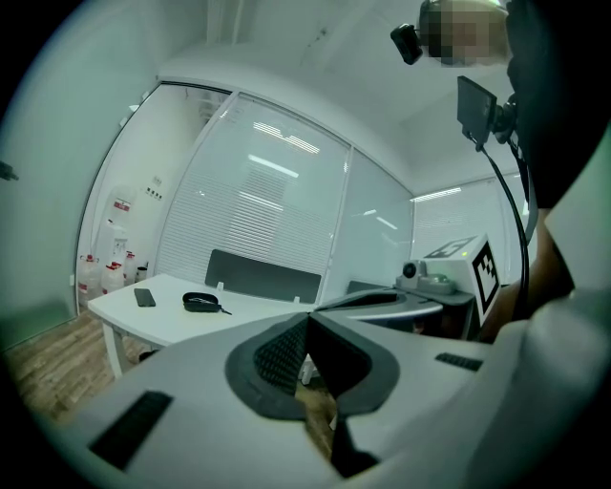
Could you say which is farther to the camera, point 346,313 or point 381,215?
point 381,215

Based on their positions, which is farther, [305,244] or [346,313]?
[305,244]

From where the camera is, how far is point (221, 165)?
0.847 metres

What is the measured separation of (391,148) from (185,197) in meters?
2.458

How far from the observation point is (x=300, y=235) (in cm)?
106.2

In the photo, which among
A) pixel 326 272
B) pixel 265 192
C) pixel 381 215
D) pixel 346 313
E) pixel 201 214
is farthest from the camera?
pixel 381 215

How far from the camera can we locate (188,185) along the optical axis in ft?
2.487

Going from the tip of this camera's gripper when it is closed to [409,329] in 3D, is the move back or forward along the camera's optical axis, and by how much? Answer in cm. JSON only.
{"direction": "back", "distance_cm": 2.7}

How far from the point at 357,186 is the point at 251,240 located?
1104mm

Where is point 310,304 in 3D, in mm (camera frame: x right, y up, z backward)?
(33, -462, -1045)

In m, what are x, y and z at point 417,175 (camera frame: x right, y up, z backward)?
(1.733, 1.067, -1.791)

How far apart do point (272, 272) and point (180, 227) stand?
0.670 meters

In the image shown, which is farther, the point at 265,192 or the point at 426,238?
the point at 426,238

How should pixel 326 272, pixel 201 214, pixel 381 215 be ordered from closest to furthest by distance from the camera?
pixel 201 214
pixel 326 272
pixel 381 215

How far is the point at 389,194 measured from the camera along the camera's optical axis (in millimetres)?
1552

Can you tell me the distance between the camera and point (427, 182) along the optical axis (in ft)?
5.438

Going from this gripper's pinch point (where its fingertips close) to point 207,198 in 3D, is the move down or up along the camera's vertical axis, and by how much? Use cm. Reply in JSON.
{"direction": "up", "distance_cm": 35.2}

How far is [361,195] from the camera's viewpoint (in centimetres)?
134.2

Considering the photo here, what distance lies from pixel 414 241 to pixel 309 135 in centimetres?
182.1

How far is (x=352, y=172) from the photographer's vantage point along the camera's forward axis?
1317mm

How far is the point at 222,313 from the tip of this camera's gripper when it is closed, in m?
0.630

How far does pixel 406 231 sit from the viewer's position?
5.449 ft

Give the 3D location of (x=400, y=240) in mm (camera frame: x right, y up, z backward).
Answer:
(1161, 42, -1593)

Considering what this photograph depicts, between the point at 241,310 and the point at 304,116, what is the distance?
5.386 feet

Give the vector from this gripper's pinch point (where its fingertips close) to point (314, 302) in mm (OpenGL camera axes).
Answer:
(55, -399, -950)

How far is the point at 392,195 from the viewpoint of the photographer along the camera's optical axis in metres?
1.586

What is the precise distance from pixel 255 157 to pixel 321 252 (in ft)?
2.921
